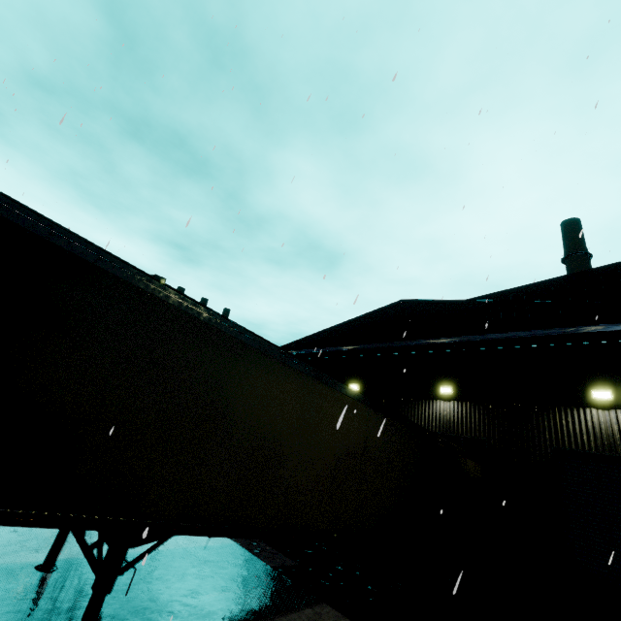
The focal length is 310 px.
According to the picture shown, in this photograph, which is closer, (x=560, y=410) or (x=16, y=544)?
(x=16, y=544)

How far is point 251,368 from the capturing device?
5062mm

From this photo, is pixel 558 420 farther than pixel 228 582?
Yes

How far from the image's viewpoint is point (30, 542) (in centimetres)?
546

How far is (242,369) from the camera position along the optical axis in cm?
493

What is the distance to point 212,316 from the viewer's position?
15.6ft

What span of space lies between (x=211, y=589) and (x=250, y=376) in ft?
11.7

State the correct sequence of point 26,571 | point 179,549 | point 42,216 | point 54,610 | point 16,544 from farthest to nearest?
point 179,549, point 16,544, point 26,571, point 54,610, point 42,216

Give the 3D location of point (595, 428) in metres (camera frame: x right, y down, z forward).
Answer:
(9.19, 3.81, 10.02)

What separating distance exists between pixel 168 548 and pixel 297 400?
4188 mm

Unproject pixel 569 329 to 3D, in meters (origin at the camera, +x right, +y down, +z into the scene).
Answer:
(7.68, 0.56, 9.23)

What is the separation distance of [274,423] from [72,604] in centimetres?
339

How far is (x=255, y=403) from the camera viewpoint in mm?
5020

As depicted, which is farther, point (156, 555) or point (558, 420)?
point (558, 420)

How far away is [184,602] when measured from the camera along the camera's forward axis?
15.1ft

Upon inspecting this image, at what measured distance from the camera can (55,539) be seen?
4.87 m

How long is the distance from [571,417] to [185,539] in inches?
483

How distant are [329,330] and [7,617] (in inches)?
688

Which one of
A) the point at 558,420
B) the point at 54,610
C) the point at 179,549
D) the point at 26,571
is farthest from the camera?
the point at 558,420

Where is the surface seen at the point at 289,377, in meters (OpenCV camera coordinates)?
(-0.38, 1.22, 5.61)

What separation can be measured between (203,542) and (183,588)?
2.12 metres

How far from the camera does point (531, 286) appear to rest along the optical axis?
13.4 m

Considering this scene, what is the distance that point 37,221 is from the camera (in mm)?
3416
